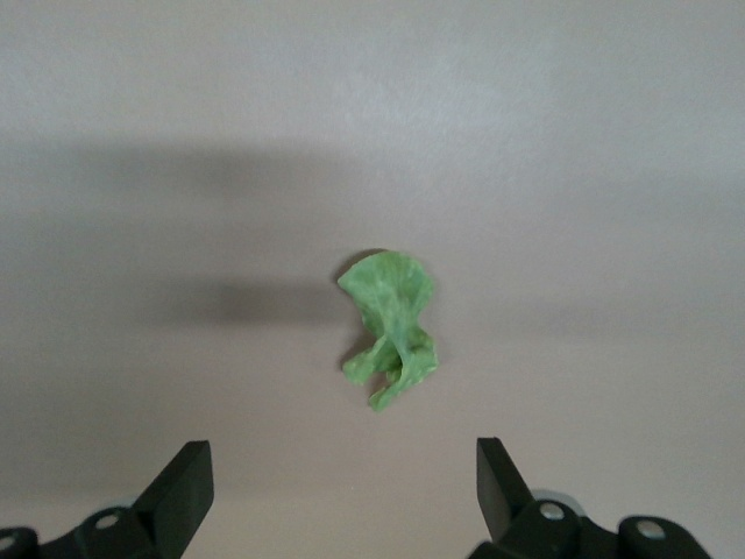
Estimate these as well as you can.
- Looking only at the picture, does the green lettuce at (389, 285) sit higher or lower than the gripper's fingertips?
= Higher
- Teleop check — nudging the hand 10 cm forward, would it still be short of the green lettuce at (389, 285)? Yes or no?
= Yes
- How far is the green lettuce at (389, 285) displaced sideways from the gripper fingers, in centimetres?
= right: 2.2
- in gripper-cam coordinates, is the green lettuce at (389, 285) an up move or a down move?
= up
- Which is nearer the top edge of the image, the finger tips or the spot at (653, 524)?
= The finger tips
